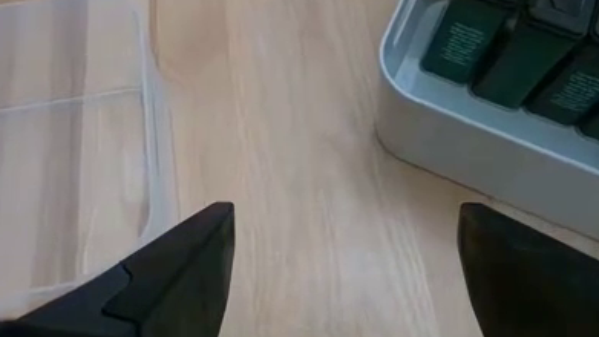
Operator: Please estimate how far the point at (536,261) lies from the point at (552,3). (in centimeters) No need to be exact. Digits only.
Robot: 20
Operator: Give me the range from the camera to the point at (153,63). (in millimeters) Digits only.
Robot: 318
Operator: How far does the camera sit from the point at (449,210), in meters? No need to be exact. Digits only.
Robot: 0.28
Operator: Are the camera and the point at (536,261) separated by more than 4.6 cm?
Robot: Yes
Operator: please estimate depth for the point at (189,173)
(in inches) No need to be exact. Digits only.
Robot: 11
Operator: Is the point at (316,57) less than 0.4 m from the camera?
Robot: Yes
